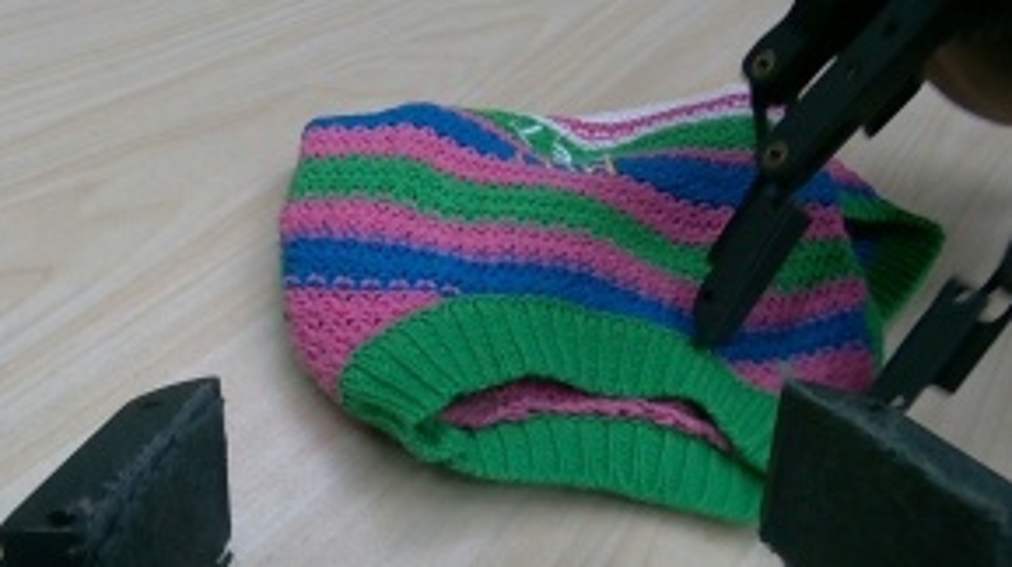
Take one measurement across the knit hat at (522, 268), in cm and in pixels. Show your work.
Actual span ≈ 16.0 cm
Opposite edges: (282, 226), (882, 333)
Apparent span = √((882 − 282)² + (333 − 226)²) = 609 px
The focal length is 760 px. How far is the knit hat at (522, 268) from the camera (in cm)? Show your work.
Distance = focal length × actual span ÷ apparent span = 760 × 16.0 ÷ 609 = 20.0 cm
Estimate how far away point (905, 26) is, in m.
0.17
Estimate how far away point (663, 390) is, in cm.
18.4
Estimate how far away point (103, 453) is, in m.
0.07
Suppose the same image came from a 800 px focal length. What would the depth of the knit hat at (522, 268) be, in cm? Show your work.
Distance = focal length × actual span ÷ apparent span = 800 × 16.0 ÷ 609 = 21.0 cm
